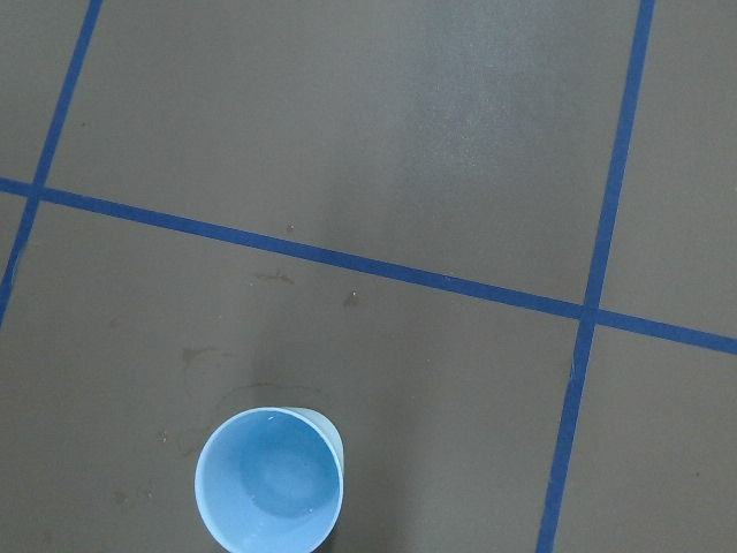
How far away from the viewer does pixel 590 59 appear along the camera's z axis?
365 mm

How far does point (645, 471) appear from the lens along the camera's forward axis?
332 millimetres

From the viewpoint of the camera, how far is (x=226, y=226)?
37.2 centimetres

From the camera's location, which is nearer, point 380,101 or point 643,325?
point 643,325

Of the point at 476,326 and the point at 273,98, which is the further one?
the point at 273,98

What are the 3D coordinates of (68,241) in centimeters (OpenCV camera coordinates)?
(-21.5, -2.4, 38.0)

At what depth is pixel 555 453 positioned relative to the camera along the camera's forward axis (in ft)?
1.106

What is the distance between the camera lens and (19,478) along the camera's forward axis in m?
0.362

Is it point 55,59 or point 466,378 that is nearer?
point 466,378

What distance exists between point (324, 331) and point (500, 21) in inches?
9.82

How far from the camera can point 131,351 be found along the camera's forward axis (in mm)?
367

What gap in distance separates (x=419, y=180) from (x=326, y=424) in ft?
0.565

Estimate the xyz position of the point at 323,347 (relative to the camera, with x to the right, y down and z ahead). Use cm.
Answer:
(-3.1, 4.9, 35.7)

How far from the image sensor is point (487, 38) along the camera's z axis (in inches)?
14.68

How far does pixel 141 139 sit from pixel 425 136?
205 mm

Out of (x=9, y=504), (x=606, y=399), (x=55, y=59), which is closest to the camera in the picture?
(x=606, y=399)

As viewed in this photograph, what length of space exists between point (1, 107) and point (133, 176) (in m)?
0.121

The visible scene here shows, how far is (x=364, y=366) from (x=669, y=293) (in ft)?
0.668

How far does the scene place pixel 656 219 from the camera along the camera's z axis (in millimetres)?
349

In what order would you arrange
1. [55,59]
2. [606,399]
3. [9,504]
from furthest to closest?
[55,59] → [9,504] → [606,399]

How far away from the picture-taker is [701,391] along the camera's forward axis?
335 mm

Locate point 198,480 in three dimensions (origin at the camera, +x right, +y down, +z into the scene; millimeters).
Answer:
(-88, 107, 274)

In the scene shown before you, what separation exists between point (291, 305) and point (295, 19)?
20.9 centimetres
